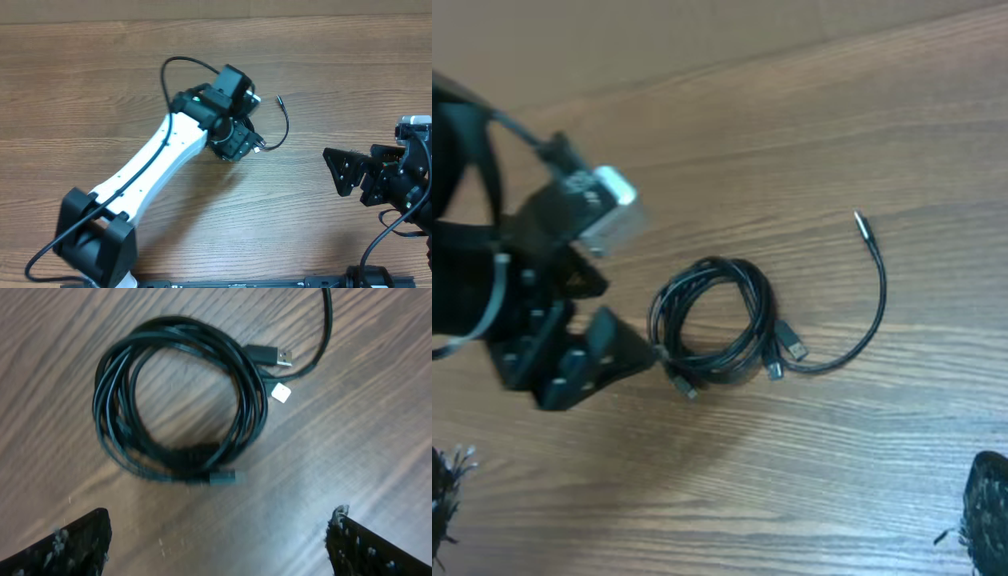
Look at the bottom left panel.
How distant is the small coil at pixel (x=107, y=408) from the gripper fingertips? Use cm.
15.2
